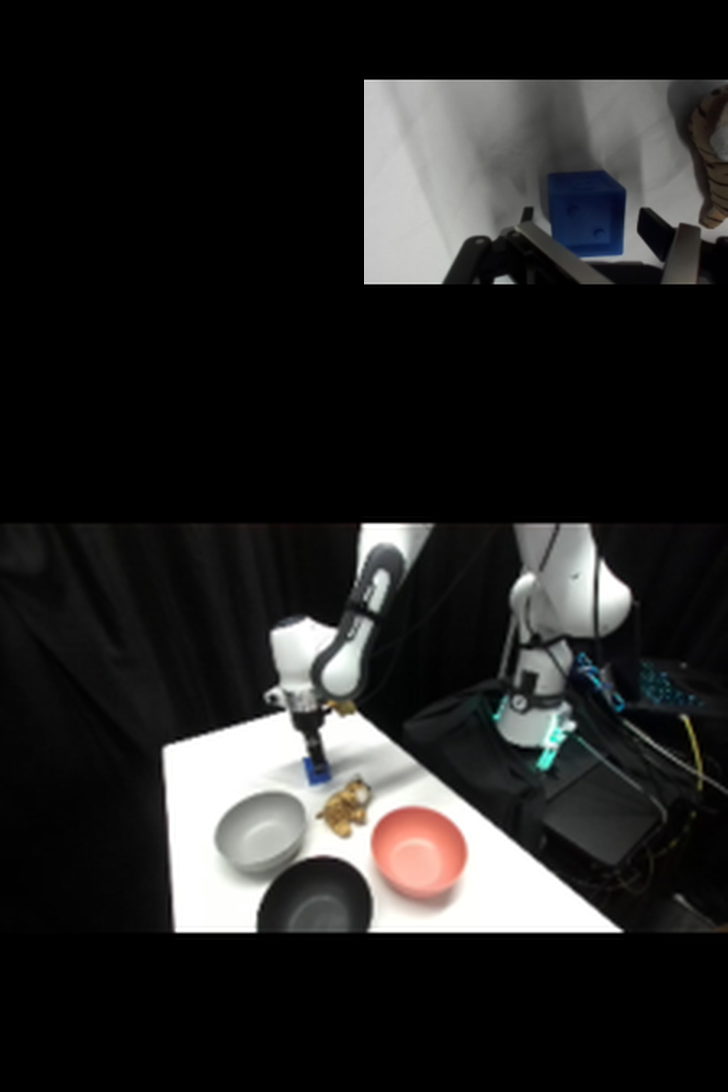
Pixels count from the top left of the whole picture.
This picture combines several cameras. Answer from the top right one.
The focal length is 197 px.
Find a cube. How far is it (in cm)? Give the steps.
Location: (585, 210)
Endpoints: (548, 213), (624, 213)
Size in the image = 624 - 548 = 76 px
Physical size ~ 5.8 cm
Distance = focal length * physical size / size in the image = 197 * 5.8 / 76 = 15.0 cm
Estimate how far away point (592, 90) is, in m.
0.169
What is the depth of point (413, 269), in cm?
21.4
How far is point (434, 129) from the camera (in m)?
0.174
